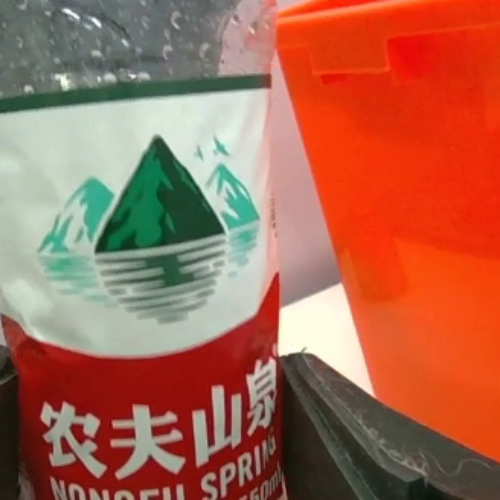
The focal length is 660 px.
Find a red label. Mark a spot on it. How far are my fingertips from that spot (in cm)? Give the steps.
Where the fingertips would meet: at (151, 364), depth: about 14.9 cm
Red label: at (148, 429), depth: about 11.1 cm
Ahead = object depth - fingertip depth = 11.1 - 14.9 = -3.8 cm
Right of the fingertips: about 0.0 cm
Down from the fingertips: about 0.6 cm
Total distance = sqrt(ahead^2 + right^2 + down^2) = sqrt((-3.8)^2 + 0.0^2 + 0.6^2) = 3.8 cm
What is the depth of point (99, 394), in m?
0.11
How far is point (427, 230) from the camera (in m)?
0.46
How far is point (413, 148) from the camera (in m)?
0.43
